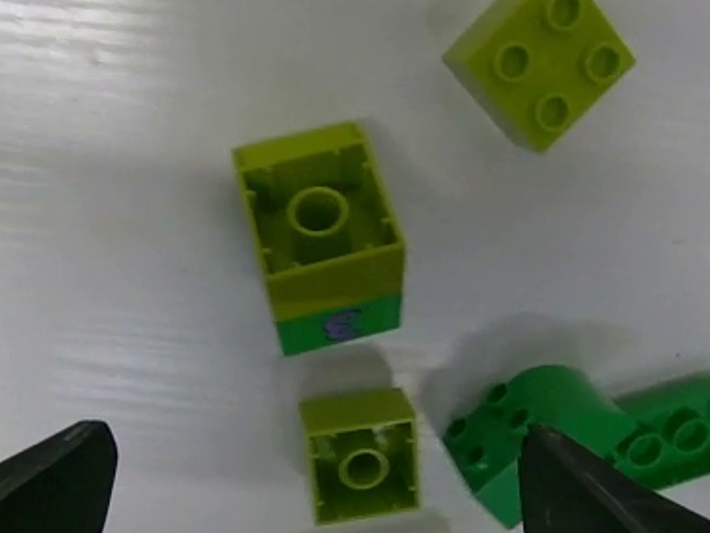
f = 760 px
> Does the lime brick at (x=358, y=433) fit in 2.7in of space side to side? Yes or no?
Yes
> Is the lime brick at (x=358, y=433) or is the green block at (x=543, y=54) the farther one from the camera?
lime brick
